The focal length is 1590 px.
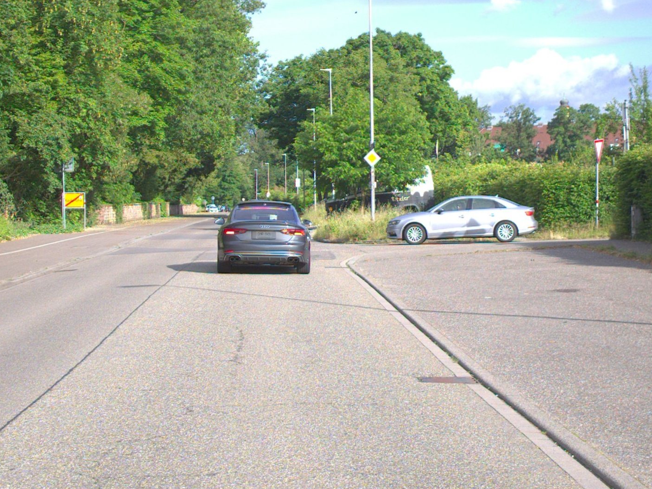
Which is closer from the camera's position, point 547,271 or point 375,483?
point 375,483

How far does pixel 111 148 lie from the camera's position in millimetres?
73246

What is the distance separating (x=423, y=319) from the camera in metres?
20.6

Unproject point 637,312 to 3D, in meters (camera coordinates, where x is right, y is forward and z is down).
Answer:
(3.97, 20.32, 0.86)

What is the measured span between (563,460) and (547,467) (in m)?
0.40

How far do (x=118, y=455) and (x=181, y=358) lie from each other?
603 cm

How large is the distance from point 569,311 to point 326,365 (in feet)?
21.5

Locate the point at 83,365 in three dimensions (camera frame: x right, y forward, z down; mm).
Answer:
(-2345, 15302, 1155)

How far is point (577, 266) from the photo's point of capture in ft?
103

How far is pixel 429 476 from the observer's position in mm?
9058

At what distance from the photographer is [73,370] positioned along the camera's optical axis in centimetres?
1491

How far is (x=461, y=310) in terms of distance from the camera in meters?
21.8

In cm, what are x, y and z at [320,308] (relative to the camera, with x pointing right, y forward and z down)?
(-8, 2288, 91)

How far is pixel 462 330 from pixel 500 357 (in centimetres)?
307

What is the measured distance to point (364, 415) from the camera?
1172 centimetres

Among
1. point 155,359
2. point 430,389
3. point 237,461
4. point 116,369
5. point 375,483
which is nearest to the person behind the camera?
point 375,483

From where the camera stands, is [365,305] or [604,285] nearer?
[365,305]

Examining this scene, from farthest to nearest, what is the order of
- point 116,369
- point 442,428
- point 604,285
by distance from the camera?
point 604,285, point 116,369, point 442,428

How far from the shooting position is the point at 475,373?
14.9 metres

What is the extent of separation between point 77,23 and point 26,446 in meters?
62.3

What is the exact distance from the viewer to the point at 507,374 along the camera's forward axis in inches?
574

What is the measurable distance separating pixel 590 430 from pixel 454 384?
326 cm

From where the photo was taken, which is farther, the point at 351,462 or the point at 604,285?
the point at 604,285
